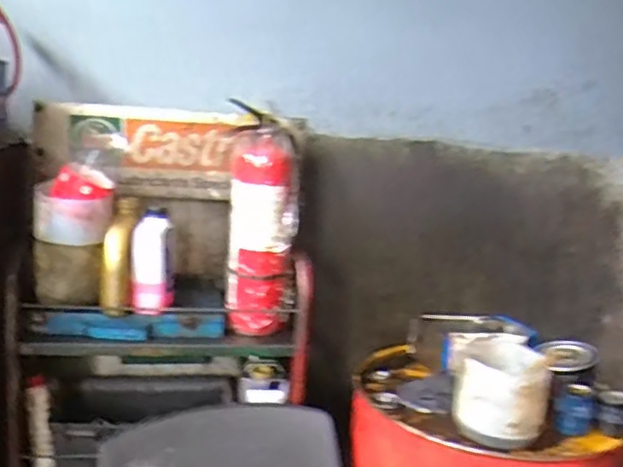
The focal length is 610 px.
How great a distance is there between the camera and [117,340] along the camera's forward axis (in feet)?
4.305

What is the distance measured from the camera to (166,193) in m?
1.502

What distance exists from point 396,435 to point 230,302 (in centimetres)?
47.8

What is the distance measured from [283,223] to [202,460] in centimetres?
53.4

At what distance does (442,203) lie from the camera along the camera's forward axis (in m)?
1.850

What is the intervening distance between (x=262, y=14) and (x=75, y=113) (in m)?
0.603

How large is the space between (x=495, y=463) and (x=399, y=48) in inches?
42.77

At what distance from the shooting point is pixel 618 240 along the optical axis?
184.4 centimetres

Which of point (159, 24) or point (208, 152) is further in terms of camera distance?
point (159, 24)

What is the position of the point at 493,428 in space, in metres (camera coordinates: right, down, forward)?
(0.332, 0.355, 1.116)

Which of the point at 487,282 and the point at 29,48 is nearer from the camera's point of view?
the point at 29,48

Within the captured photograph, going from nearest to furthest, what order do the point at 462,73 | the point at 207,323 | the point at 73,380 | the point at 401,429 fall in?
the point at 401,429
the point at 207,323
the point at 73,380
the point at 462,73

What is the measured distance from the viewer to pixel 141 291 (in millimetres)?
1322

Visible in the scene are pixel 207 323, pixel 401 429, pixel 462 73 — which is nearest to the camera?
pixel 401 429

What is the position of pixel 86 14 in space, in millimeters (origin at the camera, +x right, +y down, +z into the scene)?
(-623, -606, 1698)

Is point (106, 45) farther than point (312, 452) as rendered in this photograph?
Yes

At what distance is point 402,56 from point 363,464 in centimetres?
104.7

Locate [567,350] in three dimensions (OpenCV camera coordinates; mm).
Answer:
(549, 252, 1316)

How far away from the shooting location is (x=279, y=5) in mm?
1682

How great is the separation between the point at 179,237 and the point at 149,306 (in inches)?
13.69

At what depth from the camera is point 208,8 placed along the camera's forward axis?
5.639 feet

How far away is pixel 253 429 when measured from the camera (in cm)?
128.8

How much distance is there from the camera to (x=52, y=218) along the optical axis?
1.248m
